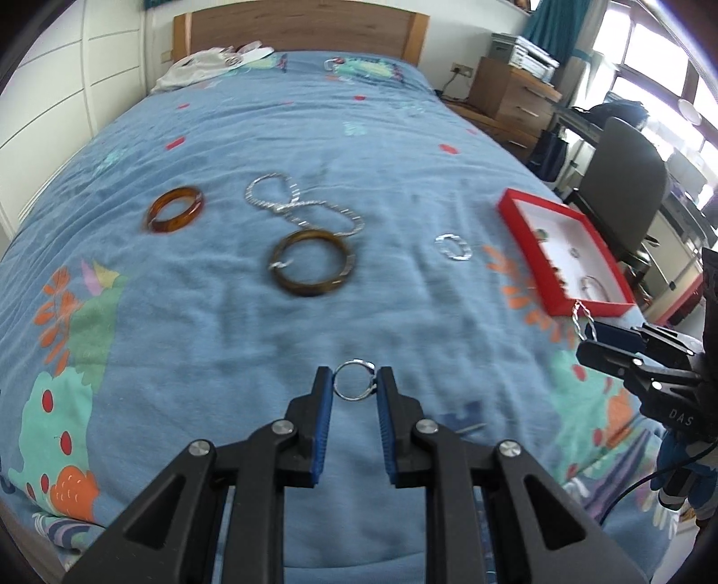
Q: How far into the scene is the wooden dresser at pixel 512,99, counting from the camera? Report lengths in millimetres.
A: 1154
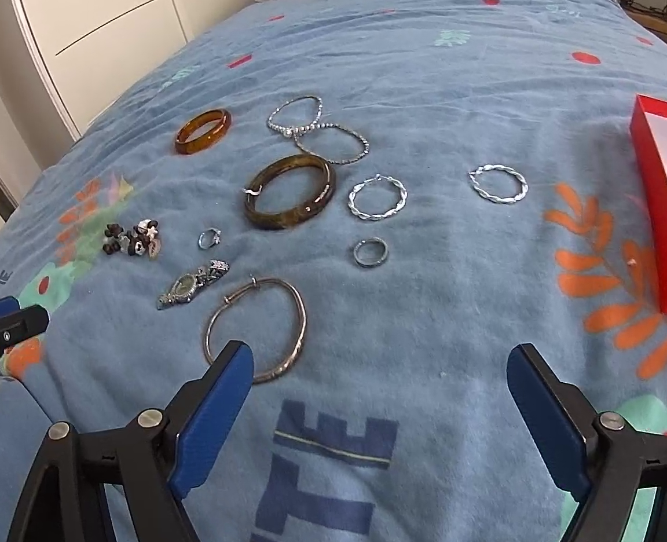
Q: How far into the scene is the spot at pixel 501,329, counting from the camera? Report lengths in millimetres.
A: 165
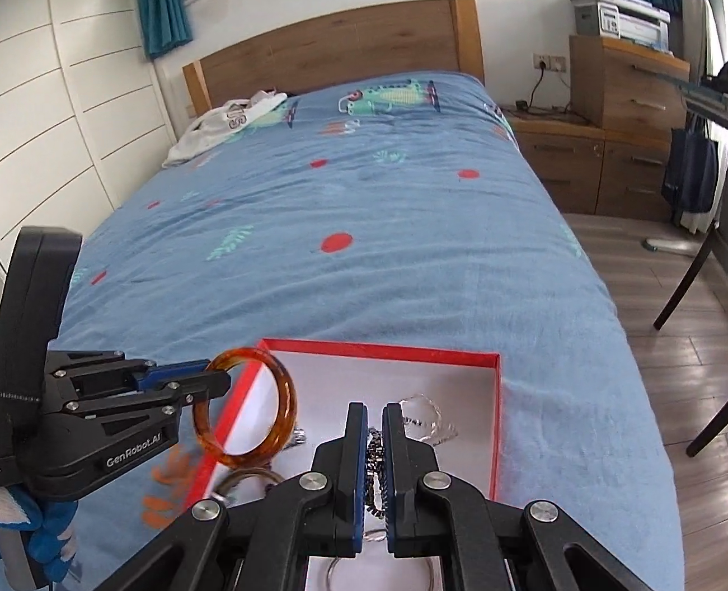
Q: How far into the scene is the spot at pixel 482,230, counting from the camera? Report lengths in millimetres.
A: 438
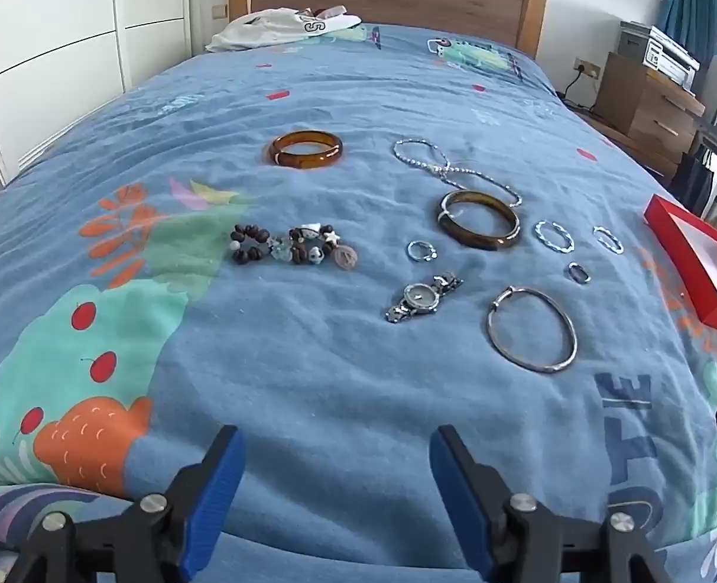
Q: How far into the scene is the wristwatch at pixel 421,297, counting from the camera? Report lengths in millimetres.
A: 235
